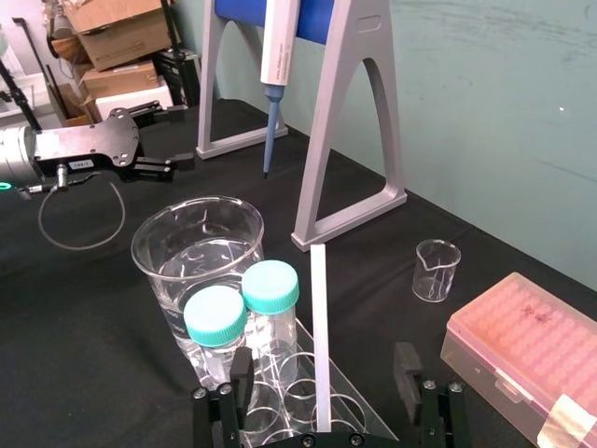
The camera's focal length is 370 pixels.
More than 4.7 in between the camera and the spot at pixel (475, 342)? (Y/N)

Y

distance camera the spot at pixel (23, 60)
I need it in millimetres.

Approx. 2093 mm

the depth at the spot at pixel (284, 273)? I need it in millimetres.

Approx. 223 mm

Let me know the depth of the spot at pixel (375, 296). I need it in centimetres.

Approx. 36.5 cm

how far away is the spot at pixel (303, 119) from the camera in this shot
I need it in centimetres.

Approx. 111.6 cm

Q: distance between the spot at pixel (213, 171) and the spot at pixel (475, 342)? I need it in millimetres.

Approx. 439 mm

